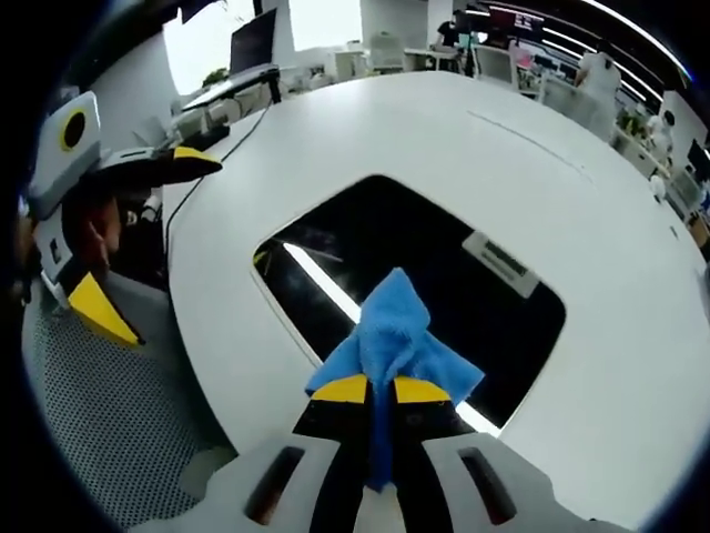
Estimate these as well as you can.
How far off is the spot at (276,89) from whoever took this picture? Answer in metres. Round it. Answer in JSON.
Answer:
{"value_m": 0.67}
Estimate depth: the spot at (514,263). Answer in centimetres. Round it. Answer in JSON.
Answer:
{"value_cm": 17}
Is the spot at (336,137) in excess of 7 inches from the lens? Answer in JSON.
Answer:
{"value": true}
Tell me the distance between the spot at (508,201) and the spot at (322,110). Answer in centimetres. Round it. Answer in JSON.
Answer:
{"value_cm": 41}
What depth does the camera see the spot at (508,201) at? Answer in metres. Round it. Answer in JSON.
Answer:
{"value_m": 0.22}
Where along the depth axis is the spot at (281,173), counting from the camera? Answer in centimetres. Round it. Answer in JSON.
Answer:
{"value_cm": 27}
